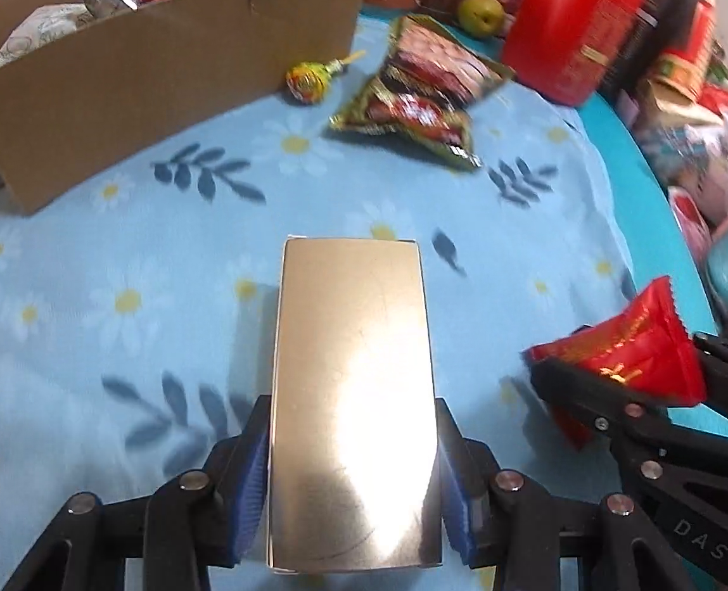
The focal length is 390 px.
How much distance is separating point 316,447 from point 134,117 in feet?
0.59

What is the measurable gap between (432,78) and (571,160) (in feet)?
0.39

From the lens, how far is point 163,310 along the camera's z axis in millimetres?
136

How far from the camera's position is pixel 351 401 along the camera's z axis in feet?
0.30

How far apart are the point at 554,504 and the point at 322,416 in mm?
56

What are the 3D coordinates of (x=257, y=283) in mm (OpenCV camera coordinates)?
(-42, -5, 150)

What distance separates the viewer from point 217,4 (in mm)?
133

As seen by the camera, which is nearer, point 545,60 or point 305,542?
point 305,542

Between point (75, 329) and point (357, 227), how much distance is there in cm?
13.0

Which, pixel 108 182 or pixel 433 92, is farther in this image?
pixel 433 92

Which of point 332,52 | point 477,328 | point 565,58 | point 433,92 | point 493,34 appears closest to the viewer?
point 477,328

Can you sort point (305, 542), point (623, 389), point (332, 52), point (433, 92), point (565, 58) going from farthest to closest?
point (565, 58) > point (332, 52) > point (433, 92) > point (623, 389) > point (305, 542)

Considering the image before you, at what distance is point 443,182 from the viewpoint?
202 mm

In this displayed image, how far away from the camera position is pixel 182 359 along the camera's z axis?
0.422 feet

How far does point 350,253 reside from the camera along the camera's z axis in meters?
0.11

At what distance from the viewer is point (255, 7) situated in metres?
0.15

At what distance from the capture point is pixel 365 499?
0.261ft

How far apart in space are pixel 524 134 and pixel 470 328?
0.17m

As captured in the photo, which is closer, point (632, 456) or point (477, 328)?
point (632, 456)

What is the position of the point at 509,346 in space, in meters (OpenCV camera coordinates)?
(0.063, 0.022, 0.158)

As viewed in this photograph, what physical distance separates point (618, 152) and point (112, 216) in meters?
0.38

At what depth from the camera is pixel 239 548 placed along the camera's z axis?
63mm

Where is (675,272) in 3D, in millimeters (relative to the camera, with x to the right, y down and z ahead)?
(222, -18, 211)
